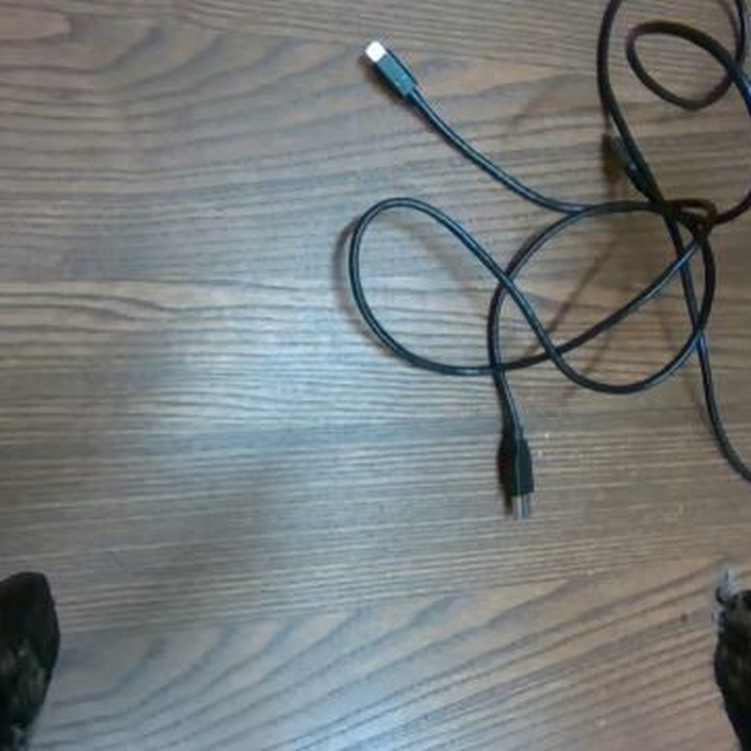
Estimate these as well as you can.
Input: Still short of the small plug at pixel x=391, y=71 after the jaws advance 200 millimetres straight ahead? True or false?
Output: True
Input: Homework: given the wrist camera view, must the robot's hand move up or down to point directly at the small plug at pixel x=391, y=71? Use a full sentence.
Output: To aim directly at the small plug at pixel x=391, y=71, the end effector must shift, in its own camera frame, up.
